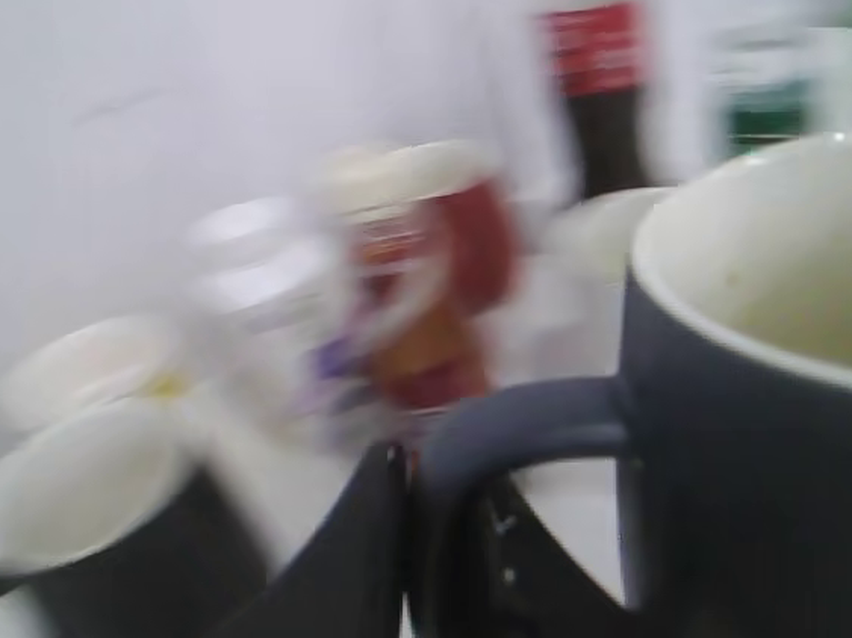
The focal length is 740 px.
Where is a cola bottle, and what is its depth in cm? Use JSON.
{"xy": [590, 15], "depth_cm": 37.8}
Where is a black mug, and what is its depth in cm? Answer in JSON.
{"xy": [746, 415], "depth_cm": 7.2}
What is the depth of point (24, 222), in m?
0.370
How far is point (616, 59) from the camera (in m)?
0.392
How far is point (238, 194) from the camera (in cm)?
43.8
